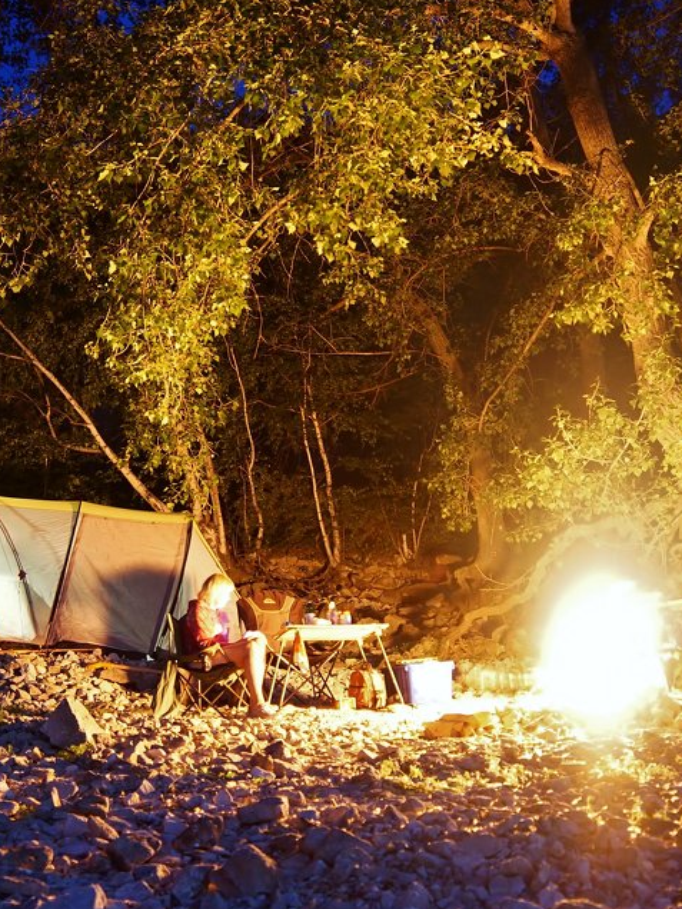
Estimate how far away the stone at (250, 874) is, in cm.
415.6
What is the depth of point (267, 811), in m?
5.027
